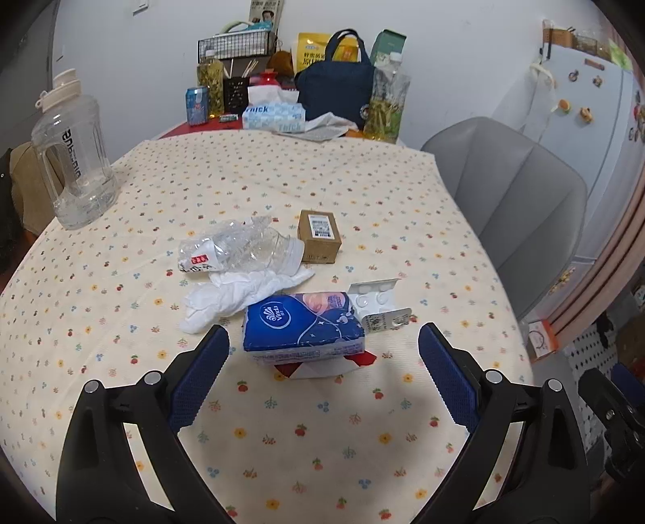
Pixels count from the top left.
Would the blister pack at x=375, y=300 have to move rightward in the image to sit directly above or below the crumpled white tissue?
no
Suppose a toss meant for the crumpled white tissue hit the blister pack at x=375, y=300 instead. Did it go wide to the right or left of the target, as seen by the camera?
right
